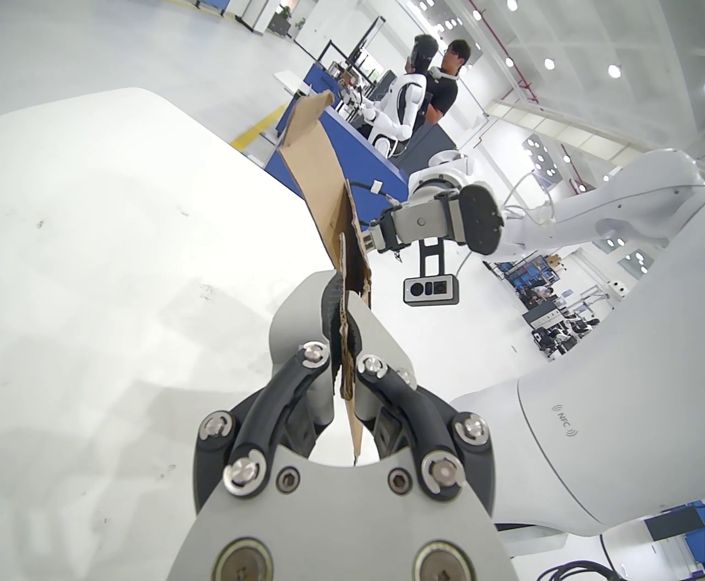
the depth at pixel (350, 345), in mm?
111 mm

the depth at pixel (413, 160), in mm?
4682 mm

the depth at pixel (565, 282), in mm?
5063 mm

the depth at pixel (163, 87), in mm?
1828 mm

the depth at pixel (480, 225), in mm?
225 mm

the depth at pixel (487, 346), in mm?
3487 mm

